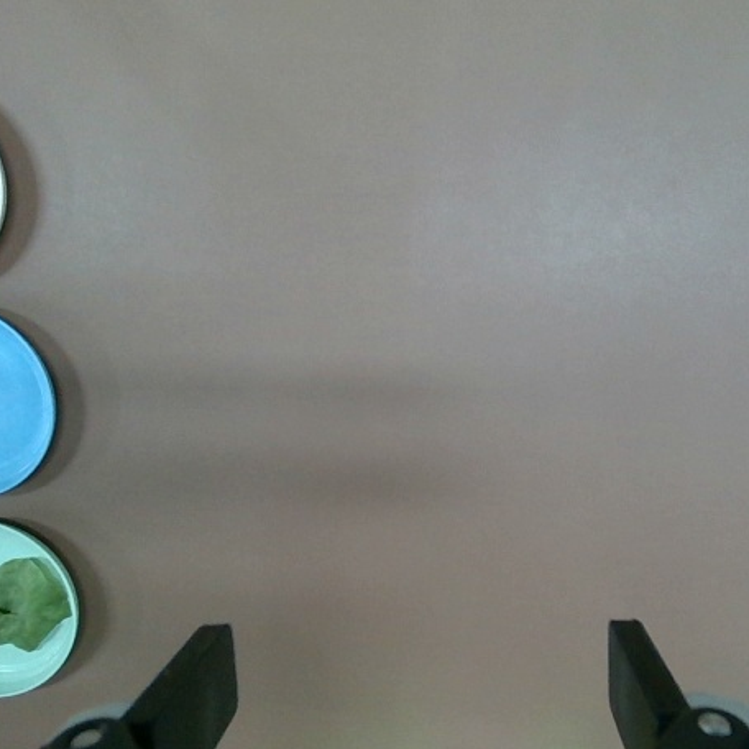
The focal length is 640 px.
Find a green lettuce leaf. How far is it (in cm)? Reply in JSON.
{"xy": [22, 603], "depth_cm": 65.6}
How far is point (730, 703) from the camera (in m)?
0.675
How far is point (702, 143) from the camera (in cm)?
58.0
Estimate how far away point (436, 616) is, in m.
0.670
